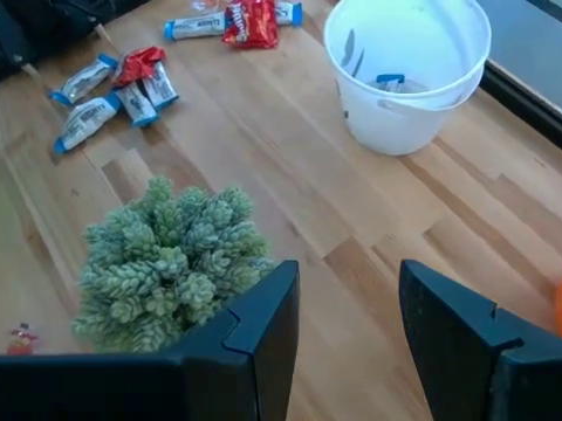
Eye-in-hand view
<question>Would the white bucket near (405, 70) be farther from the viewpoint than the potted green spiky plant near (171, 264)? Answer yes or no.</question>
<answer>yes</answer>
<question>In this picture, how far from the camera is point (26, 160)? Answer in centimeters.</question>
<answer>48.4 centimeters from the camera.</answer>
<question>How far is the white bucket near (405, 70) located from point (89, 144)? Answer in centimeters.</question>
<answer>38.6 centimeters or so.</answer>
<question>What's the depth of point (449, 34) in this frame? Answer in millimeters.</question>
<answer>It's about 366 millimeters away.</answer>
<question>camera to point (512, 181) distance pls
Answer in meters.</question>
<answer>That's 0.372 meters.</answer>
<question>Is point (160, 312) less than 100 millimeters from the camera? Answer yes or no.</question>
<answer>no</answer>
